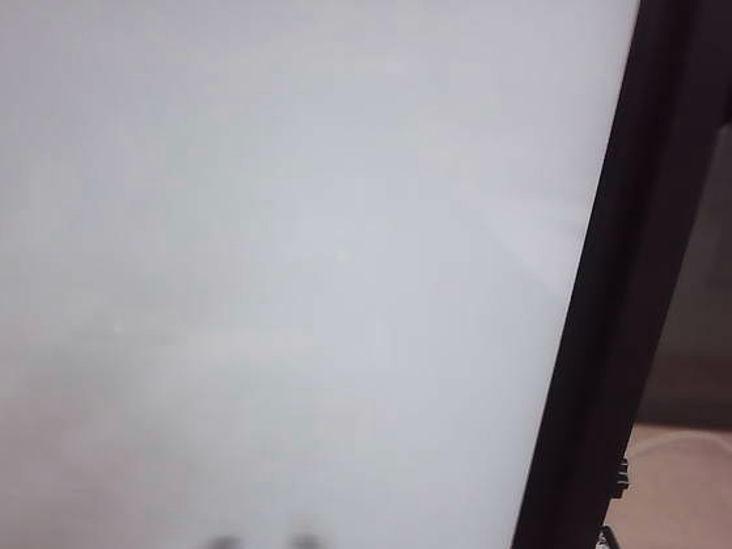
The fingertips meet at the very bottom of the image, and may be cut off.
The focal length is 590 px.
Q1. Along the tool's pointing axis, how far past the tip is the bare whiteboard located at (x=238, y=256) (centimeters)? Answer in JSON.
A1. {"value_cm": 18.9}

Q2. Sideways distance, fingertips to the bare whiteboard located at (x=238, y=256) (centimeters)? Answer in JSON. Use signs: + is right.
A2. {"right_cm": -3.3}

